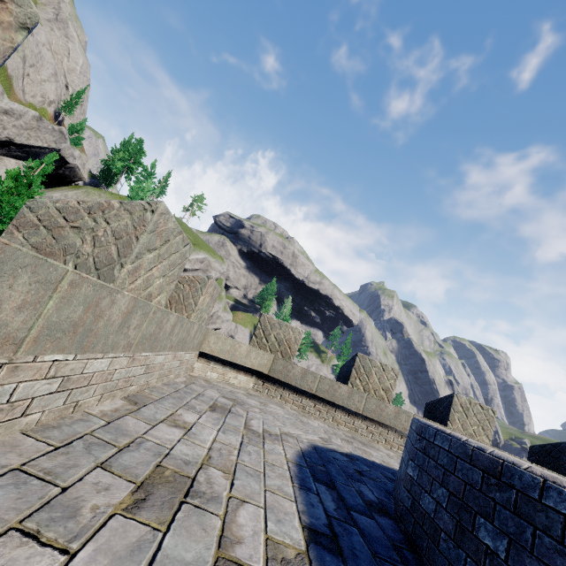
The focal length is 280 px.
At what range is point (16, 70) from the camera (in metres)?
46.2

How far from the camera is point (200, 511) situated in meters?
1.73

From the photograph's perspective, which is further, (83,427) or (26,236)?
(26,236)

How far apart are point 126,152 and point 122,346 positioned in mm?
57204

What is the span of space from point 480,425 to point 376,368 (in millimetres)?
3307

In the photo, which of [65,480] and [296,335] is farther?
[296,335]

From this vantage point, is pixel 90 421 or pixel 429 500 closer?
pixel 90 421

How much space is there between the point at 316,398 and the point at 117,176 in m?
66.4

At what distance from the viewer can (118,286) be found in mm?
2695

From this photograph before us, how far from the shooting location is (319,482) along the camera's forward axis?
3.06 m

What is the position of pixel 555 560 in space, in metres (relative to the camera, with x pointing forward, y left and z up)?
(1.44, -1.39, -1.41)

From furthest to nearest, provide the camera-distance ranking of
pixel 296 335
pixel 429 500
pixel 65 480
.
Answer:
pixel 296 335
pixel 429 500
pixel 65 480

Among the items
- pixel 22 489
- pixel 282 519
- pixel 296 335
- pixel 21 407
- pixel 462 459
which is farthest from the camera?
pixel 296 335

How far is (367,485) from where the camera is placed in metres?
3.69

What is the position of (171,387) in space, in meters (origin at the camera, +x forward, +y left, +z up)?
(4.41, 1.74, -1.63)

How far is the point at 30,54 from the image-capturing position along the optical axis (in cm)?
4944

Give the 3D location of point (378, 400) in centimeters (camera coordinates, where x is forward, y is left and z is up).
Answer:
(760, -258, -315)

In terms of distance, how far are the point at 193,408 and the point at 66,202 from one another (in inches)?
111

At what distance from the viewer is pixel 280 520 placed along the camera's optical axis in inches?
79.2

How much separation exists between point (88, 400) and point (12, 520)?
1.37 meters

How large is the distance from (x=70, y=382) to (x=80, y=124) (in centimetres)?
6269

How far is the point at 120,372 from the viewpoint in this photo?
9.35 feet

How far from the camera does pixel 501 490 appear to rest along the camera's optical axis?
184cm
